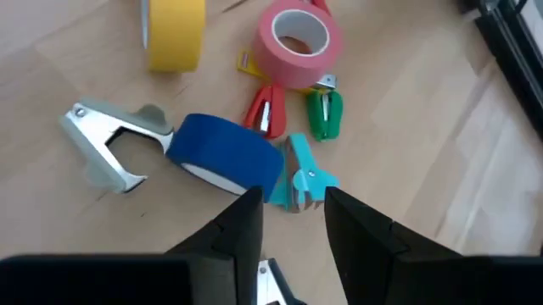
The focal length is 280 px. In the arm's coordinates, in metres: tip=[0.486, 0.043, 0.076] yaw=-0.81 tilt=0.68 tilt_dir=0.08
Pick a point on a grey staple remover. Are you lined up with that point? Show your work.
Grey staple remover: at (95, 130)
Where the gripper would land, going straight down: (226, 197)
Gap right in the image ≈ -0.078 m
Gap up in the image ≈ 0.036 m
Image right, in the arm's axes = (cos(yaw), sin(yaw)) = (cos(-0.81), sin(-0.81)) = (0.689, -0.724)
Image up, in the arm's axes = (-sin(yaw), cos(yaw)) = (0.724, 0.689)
Move = gap right · image right + gap up · image up = -0.078 · (0.689, -0.724) + 0.036 · (0.724, 0.689) = (-0.028, 0.081) m
New position = tip + move = (0.486, 0.043) + (-0.028, 0.081) = (0.458, 0.124) m
Length of the move = √((-0.028)² + 0.081²) = 0.086 m
Lined up (within 0.02 m)? 0.086 ≥ 0.02, so no
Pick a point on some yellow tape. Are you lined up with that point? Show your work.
Yellow tape: at (176, 33)
Where the gripper would land, going straight down: (226, 197)
Gap right in the image ≈ -0.045 m
Gap up in the image ≈ 0.079 m
Image right, in the arm's axes = (cos(yaw), sin(yaw)) = (cos(-0.81), sin(-0.81)) = (0.689, -0.724)
Image up, in the arm's axes = (-sin(yaw), cos(yaw)) = (0.724, 0.689)
Move = gap right · image right + gap up · image up = -0.045 · (0.689, -0.724) + 0.079 · (0.724, 0.689) = (0.026, 0.087) m
New position = tip + move = (0.486, 0.043) + (0.026, 0.087) = (0.512, 0.130) m
Length of the move = √(0.026² + 0.087²) = 0.091 m
Lined up (within 0.02 m)? 0.091 ≥ 0.02, so no
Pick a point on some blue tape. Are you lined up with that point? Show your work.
Blue tape: at (227, 157)
Where the gripper would land, going straight down: (226, 197)
Gap right in the image ≈ -0.019 m
Gap up in the image ≈ 0.019 m
Image right, in the arm's axes = (cos(yaw), sin(yaw)) = (cos(-0.81), sin(-0.81)) = (0.689, -0.724)
Image up, in the arm's axes = (-sin(yaw), cos(yaw)) = (0.724, 0.689)
Move = gap right · image right + gap up · image up = -0.019 · (0.689, -0.724) + 0.019 · (0.724, 0.689) = (0.001, 0.027) m
New position = tip + move = (0.486, 0.043) + (0.001, 0.027) = (0.487, 0.070) m
Length of the move = √(0.001² + 0.027²) = 0.027 m
Lined up (within 0.02 m)? 0.027 ≥ 0.02, so no
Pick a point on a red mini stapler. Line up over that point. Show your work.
Red mini stapler: at (267, 111)
Where the gripper would land, going straight down: (226, 197)
Gap right in the image ≈ 0.024 m
Gap up in the image ≈ 0.060 m
Image right, in the arm's axes = (cos(yaw), sin(yaw)) = (cos(-0.81), sin(-0.81)) = (0.689, -0.724)
Image up, in the arm's axes = (-sin(yaw), cos(yaw)) = (0.724, 0.689)
Move = gap right · image right + gap up · image up = 0.024 · (0.689, -0.724) + 0.060 · (0.724, 0.689) = (0.060, 0.024) m
New position = tip + move = (0.486, 0.043) + (0.060, 0.024) = (0.546, 0.067) m
Length of the move = √(0.060² + 0.024²) = 0.065 m
Lined up already (within 0.02 m)? 0.065 ≥ 0.02, so no
